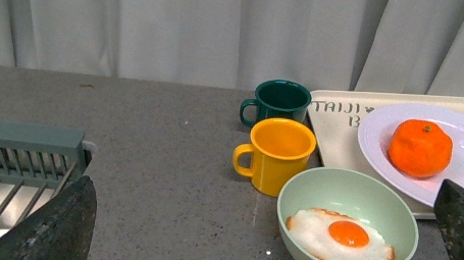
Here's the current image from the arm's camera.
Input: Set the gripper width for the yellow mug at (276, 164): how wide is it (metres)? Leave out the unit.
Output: 0.092
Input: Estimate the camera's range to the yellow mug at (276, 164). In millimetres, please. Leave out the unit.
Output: 456
